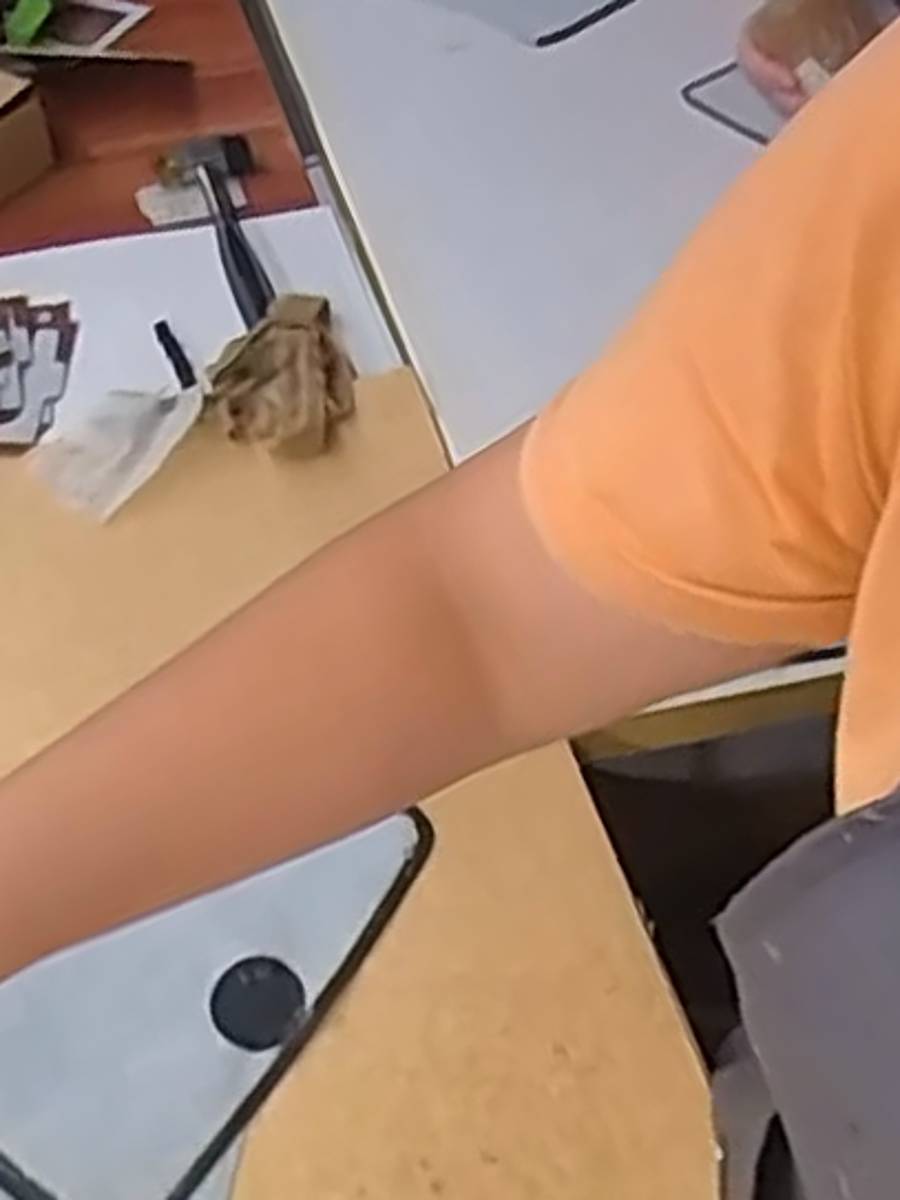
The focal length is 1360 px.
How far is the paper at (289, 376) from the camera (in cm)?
82.4
